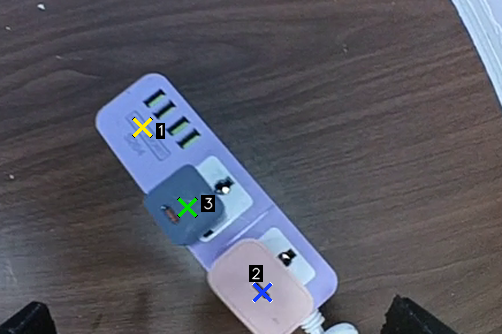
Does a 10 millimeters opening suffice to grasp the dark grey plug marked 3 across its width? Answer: No.
